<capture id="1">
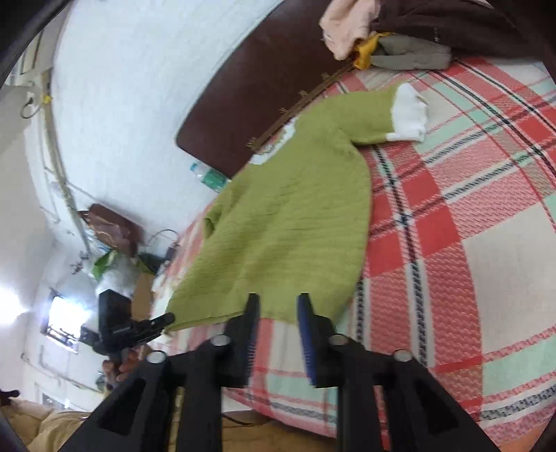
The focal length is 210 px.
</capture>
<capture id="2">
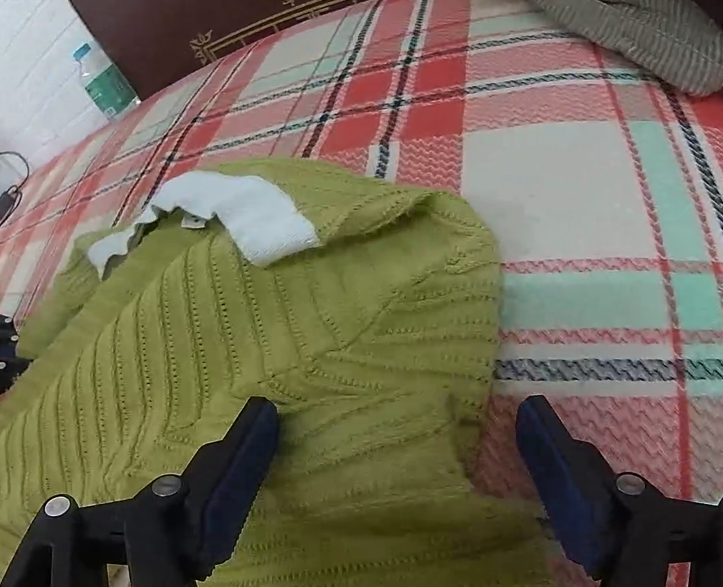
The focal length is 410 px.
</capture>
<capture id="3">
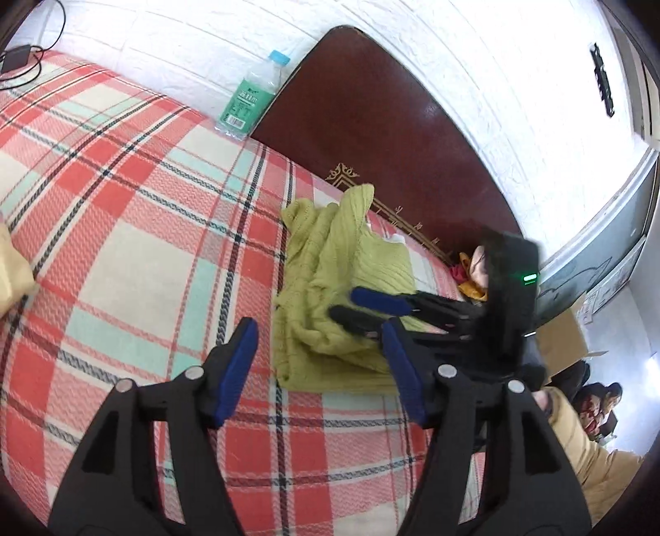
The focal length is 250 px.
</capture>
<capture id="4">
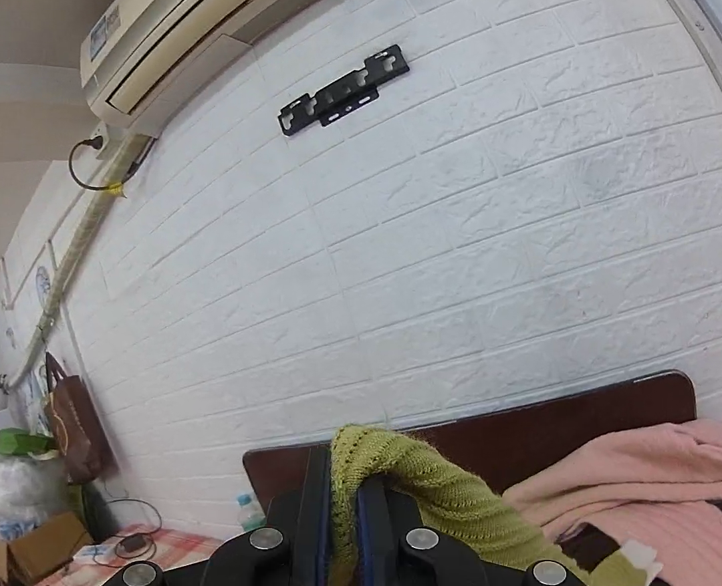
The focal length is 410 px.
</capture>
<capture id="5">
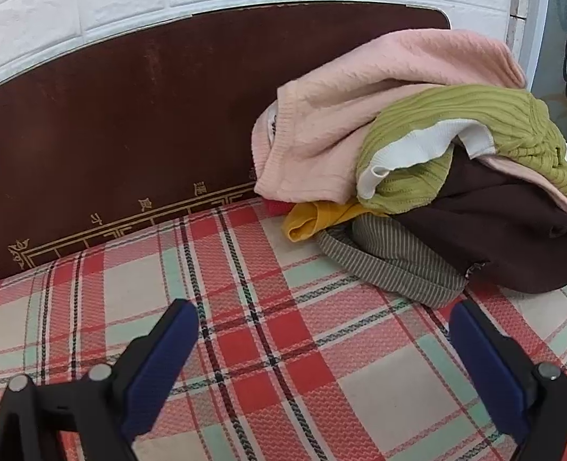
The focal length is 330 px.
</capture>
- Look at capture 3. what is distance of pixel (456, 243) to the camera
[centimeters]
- 56.3 centimetres
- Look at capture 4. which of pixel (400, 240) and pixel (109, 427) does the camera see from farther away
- pixel (109, 427)
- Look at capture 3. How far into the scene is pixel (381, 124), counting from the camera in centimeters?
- 36.2 centimetres
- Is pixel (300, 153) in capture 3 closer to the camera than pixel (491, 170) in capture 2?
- nope
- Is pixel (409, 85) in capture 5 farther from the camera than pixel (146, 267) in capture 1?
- nope
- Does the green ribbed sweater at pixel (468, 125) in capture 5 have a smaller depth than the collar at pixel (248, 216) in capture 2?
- nope
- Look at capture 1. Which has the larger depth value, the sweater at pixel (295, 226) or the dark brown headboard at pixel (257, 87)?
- the dark brown headboard
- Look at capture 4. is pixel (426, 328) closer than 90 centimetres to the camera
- yep
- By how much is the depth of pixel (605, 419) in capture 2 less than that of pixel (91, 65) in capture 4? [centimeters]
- 55.2 centimetres
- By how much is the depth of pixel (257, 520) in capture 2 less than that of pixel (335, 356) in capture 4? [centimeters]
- 56.4 centimetres
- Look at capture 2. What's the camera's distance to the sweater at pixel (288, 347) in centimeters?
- 14.0 centimetres
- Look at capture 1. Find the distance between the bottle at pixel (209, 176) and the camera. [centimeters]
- 68.6 centimetres
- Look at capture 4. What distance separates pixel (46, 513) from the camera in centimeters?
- 102.7 centimetres
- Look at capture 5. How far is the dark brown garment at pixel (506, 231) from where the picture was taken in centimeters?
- 25.9 centimetres
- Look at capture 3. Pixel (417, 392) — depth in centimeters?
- 7.5 centimetres
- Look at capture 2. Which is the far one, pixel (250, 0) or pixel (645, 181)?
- pixel (250, 0)
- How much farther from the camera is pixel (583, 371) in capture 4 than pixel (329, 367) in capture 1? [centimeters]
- 43.0 centimetres
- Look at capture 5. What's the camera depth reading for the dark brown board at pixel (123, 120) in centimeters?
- 31.5 centimetres
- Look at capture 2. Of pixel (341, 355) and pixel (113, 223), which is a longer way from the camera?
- pixel (113, 223)
